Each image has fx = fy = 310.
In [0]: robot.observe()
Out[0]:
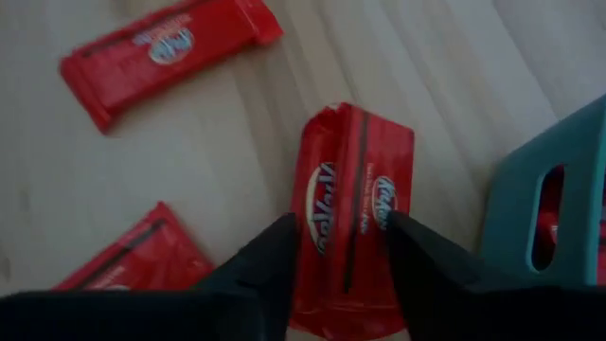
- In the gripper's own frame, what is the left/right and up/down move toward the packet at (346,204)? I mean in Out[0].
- 0.1in right; 0.5in up
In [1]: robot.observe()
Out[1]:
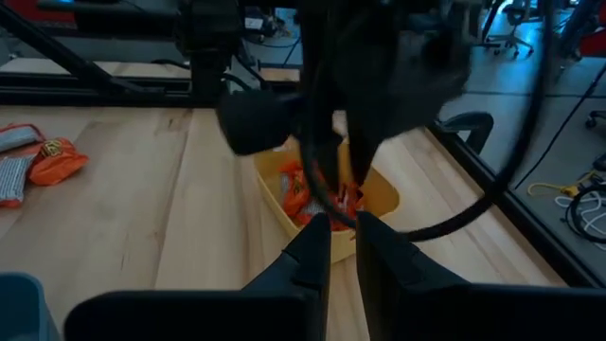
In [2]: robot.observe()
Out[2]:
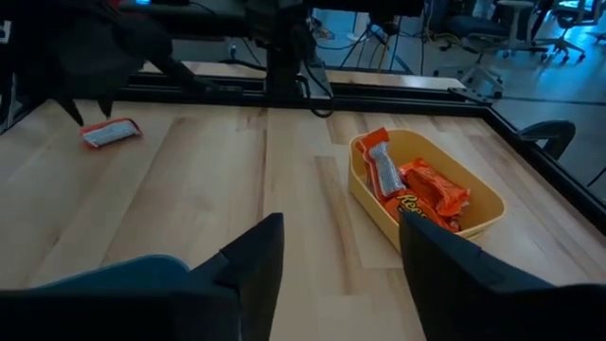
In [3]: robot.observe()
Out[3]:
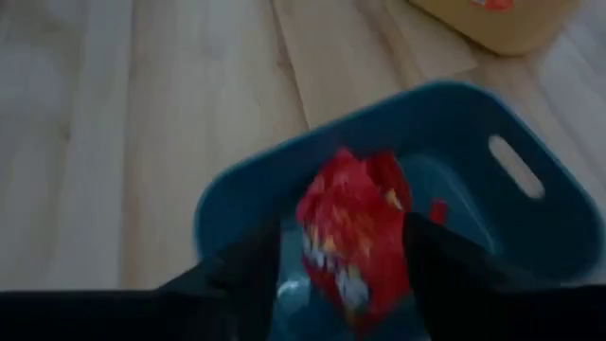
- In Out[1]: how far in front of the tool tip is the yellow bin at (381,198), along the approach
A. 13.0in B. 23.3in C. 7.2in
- C
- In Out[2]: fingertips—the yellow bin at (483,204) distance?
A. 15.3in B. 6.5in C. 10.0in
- C
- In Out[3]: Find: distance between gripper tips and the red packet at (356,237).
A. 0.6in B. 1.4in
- B
